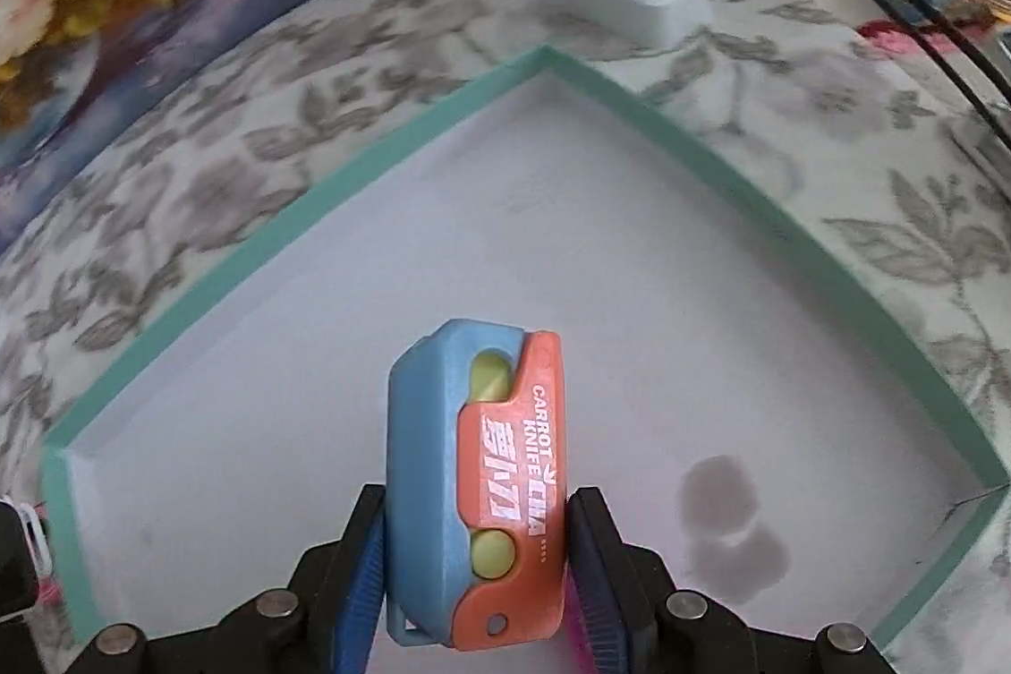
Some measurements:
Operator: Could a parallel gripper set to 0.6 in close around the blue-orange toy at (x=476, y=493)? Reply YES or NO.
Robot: NO
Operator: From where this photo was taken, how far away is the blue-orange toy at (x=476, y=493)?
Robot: ~0.106 m
